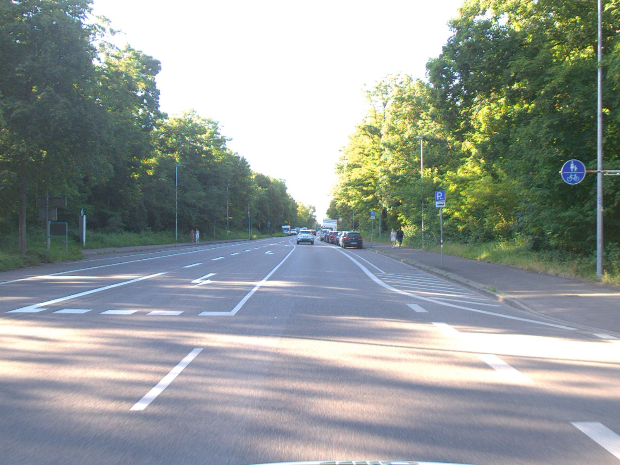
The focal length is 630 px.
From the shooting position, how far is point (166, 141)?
262ft

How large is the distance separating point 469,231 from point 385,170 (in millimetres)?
24728

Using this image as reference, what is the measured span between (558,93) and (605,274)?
22.1ft

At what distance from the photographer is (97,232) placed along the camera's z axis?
63.5 meters

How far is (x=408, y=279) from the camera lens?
2097 centimetres

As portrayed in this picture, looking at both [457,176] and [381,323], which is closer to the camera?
[381,323]

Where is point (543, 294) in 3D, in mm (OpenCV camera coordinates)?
(5784, 1466, 15253)

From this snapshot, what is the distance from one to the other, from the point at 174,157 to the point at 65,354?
71.2 metres

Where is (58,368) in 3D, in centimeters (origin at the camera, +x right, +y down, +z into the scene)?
(-274, 142, 695)

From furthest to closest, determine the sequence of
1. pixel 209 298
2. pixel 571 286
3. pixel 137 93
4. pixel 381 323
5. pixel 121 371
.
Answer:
pixel 137 93 > pixel 571 286 > pixel 209 298 > pixel 381 323 > pixel 121 371

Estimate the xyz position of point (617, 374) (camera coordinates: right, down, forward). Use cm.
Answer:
(344, 151, 686)

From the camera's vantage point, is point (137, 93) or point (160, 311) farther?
point (137, 93)

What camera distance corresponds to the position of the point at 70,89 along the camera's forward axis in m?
27.1

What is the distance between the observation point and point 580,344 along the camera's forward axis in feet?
28.7

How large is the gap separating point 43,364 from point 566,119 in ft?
61.8

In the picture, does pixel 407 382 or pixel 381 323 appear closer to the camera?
pixel 407 382

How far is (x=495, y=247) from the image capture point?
103 ft

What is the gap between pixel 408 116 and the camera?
6498 cm

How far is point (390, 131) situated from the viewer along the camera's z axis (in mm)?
65534

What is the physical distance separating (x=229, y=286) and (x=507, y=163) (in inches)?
546

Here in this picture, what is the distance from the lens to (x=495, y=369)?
278 inches

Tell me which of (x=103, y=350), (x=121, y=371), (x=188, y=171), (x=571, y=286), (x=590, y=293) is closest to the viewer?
(x=121, y=371)

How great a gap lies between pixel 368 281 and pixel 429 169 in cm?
3127
